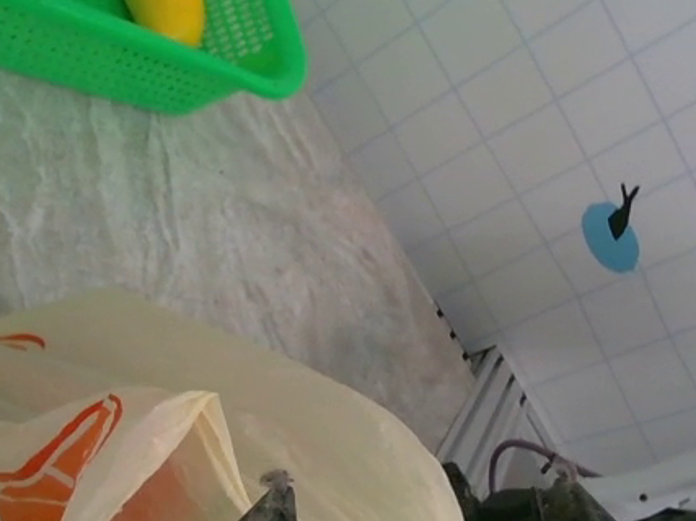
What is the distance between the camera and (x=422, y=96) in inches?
27.79

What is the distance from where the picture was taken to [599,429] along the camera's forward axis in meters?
0.748

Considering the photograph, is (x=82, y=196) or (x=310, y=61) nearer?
(x=82, y=196)

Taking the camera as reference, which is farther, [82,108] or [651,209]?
[651,209]

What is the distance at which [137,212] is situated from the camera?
44.2cm

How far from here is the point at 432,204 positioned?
0.742m

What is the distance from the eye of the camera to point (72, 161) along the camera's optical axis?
42.1cm

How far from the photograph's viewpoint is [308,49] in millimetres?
747

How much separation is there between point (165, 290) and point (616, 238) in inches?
18.52

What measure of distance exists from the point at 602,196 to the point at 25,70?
1.720 feet

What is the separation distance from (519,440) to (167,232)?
461 mm

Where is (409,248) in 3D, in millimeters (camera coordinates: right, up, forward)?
(76, 14, 774)

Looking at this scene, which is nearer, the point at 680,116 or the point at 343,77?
the point at 680,116

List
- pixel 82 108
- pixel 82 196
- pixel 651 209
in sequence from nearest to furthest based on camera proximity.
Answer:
pixel 82 196, pixel 82 108, pixel 651 209

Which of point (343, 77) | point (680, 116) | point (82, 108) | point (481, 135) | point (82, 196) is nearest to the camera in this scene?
point (82, 196)

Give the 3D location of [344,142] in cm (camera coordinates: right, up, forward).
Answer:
(-0.2, 13.8, 76.5)

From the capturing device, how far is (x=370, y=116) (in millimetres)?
739

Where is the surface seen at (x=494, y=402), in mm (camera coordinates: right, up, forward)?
(166, -161, 704)

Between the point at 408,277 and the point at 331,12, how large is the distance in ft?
0.998

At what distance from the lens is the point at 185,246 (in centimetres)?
46.0

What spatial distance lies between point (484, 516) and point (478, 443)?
0.209 meters

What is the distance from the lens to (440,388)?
0.636m

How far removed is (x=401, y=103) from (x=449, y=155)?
0.078m
